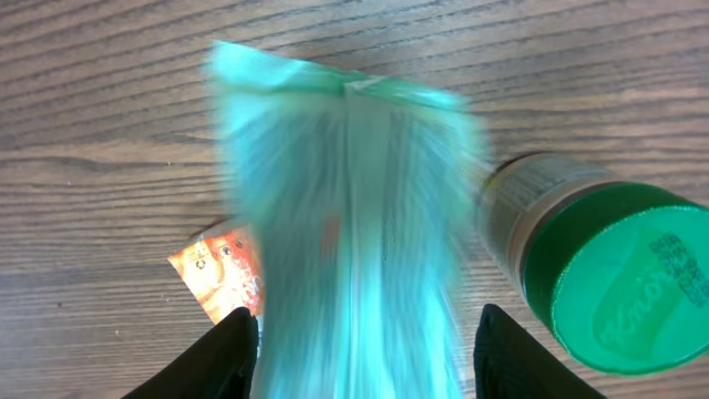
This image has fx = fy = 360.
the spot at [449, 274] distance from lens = 21.1 cm.
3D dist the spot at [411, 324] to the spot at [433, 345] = 2.2 cm.
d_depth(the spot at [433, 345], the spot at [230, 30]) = 5.5 cm.
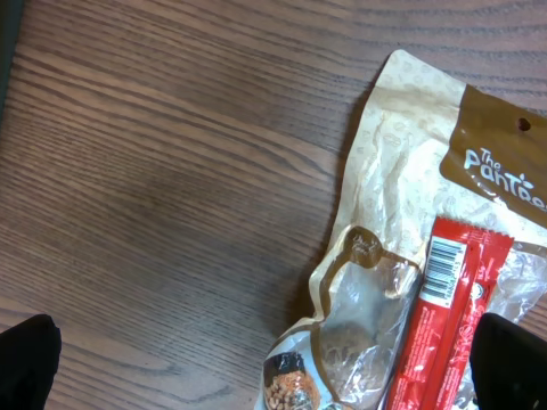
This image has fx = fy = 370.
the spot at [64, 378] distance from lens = 24.6 cm.
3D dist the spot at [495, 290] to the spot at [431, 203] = 5.6 cm.
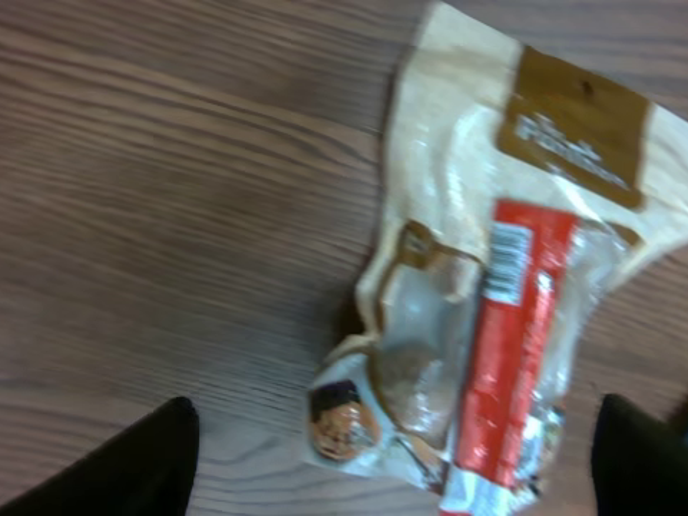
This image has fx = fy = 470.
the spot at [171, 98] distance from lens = 22.0 cm.
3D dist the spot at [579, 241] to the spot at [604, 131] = 5.3 cm.
